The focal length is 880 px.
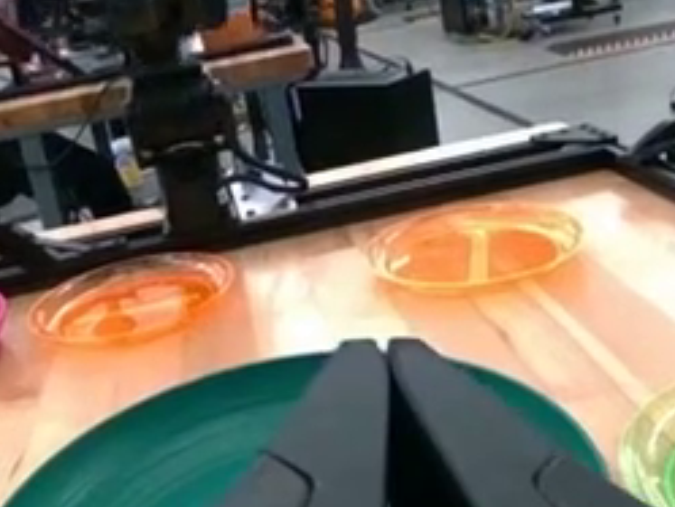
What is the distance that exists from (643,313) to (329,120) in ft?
7.172

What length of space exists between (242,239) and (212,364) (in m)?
0.223

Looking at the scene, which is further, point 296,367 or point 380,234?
point 380,234

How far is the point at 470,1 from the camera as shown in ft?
18.505

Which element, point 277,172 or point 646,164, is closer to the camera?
point 646,164

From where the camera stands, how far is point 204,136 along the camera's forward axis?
0.729 m

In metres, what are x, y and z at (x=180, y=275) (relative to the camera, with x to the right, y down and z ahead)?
(-0.127, 0.017, 0.700)

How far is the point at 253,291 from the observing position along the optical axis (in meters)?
0.664

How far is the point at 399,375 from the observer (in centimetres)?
9.4

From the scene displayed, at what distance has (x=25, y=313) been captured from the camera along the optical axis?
0.708 m

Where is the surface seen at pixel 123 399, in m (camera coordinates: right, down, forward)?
(-0.131, 0.089, 0.531)

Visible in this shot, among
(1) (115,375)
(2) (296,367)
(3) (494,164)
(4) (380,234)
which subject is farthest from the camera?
(3) (494,164)

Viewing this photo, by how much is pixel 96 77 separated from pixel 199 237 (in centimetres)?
137.2

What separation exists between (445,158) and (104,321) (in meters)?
0.373

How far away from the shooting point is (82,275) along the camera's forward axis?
746 millimetres

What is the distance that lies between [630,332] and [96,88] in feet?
5.501

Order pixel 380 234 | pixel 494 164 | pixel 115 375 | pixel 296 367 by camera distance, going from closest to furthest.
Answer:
pixel 296 367 → pixel 115 375 → pixel 380 234 → pixel 494 164

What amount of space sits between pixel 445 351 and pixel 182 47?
13.27 inches

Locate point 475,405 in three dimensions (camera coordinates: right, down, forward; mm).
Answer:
(13, 15, 87)

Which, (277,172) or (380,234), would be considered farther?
(277,172)

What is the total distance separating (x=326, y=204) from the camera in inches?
30.38

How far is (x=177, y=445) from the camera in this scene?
0.430 m

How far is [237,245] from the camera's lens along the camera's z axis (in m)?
0.764
